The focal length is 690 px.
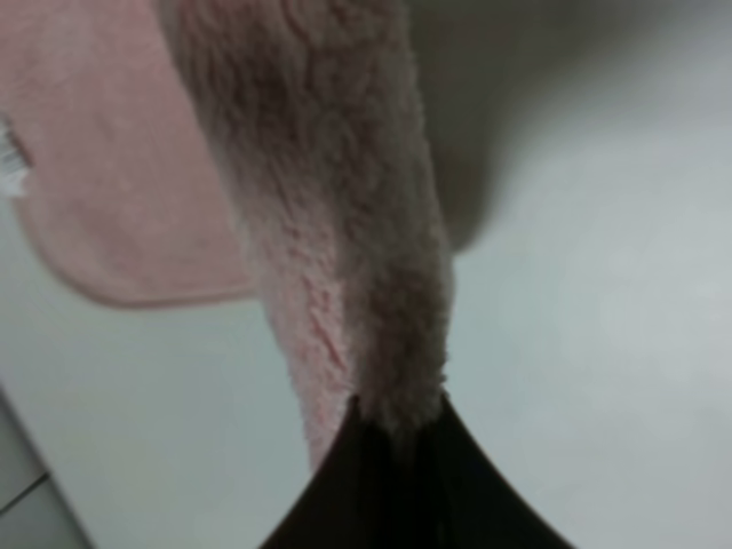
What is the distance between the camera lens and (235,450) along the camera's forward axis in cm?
31.5

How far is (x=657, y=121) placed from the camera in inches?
6.97

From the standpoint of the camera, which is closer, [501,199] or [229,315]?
[501,199]

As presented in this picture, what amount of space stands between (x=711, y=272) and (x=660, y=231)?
0.059ft

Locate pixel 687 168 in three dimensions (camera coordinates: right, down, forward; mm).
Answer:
(81, -28, 179)

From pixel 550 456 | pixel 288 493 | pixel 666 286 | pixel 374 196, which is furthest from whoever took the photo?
pixel 288 493

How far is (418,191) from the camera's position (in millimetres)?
99

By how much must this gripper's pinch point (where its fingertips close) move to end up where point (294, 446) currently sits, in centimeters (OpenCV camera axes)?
(-3.6, 4.1, 17.2)

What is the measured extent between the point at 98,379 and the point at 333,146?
277 millimetres

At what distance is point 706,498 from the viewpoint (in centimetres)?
22.0

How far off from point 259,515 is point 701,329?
22.2 centimetres

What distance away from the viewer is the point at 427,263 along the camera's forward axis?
101 mm

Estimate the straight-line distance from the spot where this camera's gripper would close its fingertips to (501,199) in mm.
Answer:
103

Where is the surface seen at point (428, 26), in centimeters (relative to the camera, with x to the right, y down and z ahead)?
(1.5, -6.9, 19.2)

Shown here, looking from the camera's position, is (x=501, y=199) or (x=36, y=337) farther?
(x=36, y=337)

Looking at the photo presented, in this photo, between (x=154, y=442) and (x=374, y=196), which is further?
(x=154, y=442)

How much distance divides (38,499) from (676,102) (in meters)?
0.41

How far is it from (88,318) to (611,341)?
225mm

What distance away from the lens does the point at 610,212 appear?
193 mm

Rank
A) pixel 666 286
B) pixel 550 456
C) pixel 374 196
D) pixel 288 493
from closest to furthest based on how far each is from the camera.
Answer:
pixel 374 196 → pixel 666 286 → pixel 550 456 → pixel 288 493

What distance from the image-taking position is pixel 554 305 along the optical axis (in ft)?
0.70

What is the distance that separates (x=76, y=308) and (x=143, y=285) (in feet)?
0.16

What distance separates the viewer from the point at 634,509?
234 millimetres

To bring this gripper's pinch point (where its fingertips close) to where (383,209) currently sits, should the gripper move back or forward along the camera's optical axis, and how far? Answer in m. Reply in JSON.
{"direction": "back", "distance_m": 0.026}

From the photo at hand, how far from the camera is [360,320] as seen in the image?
102mm

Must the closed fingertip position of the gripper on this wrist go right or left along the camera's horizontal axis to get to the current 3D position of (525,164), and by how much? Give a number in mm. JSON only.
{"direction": "right", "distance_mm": 40}

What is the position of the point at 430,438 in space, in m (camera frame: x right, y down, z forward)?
(0.009, 0.024, 0.104)
